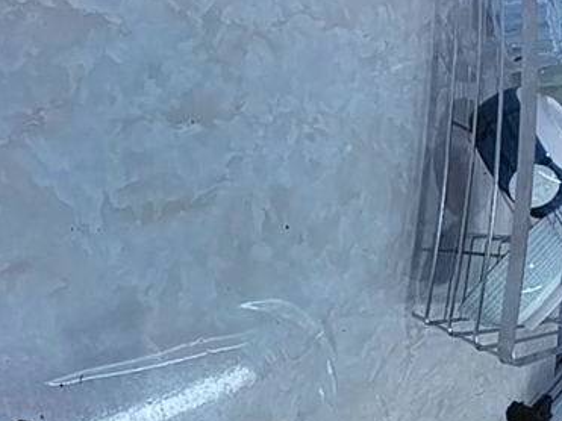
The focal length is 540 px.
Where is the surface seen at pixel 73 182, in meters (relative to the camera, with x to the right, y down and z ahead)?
(-0.106, -0.014, 0.261)

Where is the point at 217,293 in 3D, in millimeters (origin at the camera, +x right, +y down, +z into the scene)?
(-39, 51, 324)

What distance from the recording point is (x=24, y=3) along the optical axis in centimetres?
23.4

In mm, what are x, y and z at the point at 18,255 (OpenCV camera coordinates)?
(-130, 23, 244)

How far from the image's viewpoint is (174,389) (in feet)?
1.008

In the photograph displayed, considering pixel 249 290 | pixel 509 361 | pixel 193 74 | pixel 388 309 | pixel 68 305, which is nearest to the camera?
pixel 68 305

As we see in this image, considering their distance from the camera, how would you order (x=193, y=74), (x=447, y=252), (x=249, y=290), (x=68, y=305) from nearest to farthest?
(x=68, y=305) → (x=193, y=74) → (x=249, y=290) → (x=447, y=252)

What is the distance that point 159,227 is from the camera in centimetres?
29.5

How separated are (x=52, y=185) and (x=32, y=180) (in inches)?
0.42

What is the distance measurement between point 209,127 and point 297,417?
0.218m

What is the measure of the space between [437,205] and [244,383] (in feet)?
0.793

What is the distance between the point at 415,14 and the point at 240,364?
1.062 ft

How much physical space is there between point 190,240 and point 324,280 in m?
0.117

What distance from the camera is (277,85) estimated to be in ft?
1.126

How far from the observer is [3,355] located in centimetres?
24.0

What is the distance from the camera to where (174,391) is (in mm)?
307

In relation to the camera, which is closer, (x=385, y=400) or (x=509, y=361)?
(x=509, y=361)

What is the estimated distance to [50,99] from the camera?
249 mm

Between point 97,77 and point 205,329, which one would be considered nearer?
point 97,77

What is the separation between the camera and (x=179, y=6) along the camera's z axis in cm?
29.2

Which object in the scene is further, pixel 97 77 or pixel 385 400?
pixel 385 400

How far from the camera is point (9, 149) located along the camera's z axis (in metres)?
0.237

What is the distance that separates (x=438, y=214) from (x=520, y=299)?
13.3 centimetres
